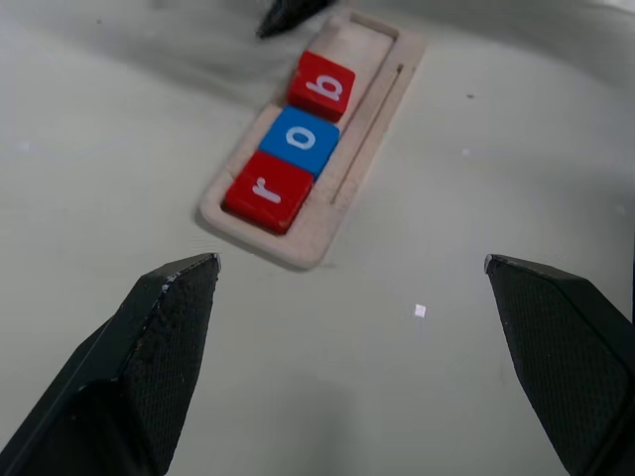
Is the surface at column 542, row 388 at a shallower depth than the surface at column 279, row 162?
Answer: yes
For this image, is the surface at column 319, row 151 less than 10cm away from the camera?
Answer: no
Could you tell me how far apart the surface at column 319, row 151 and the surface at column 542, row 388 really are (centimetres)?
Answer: 13.8cm
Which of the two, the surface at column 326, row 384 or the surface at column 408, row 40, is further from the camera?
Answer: the surface at column 408, row 40
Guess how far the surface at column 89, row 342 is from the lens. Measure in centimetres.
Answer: 6.2cm
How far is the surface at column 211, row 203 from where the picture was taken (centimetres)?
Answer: 16.9cm
